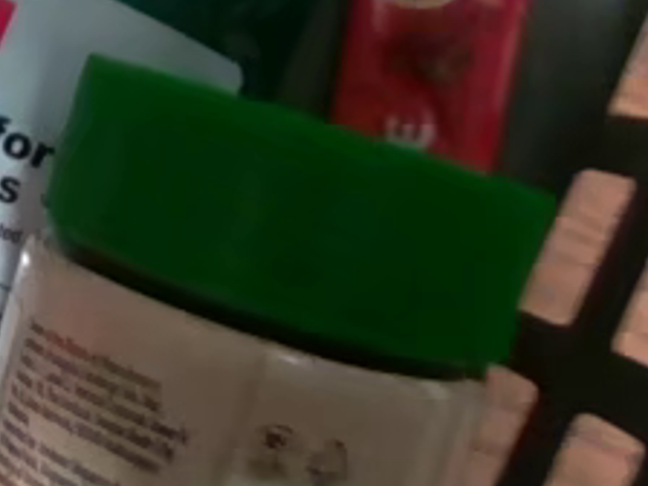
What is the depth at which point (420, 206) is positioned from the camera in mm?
105

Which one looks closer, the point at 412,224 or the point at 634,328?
the point at 412,224

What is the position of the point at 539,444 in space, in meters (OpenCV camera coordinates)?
(0.034, 0.032, 0.154)

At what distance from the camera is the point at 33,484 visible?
0.351ft

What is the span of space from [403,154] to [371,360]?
23mm

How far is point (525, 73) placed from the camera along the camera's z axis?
6.89 inches

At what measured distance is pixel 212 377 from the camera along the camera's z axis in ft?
0.332

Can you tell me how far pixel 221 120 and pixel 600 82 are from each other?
0.311 feet

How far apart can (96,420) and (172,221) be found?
0.080ft

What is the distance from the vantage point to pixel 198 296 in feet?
0.339

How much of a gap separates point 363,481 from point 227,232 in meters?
0.033

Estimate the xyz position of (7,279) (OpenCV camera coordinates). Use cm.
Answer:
(-5.0, 0.6, 14.2)

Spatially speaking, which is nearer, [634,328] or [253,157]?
[253,157]

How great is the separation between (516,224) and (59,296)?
55 millimetres

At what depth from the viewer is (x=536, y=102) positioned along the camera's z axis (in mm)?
176

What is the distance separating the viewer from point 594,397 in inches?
5.86

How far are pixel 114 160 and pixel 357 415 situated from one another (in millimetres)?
40

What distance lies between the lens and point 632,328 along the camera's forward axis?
0.486ft

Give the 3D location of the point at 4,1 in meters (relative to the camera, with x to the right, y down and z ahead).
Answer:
(-0.048, -0.036, 0.137)

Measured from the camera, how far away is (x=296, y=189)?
100 mm
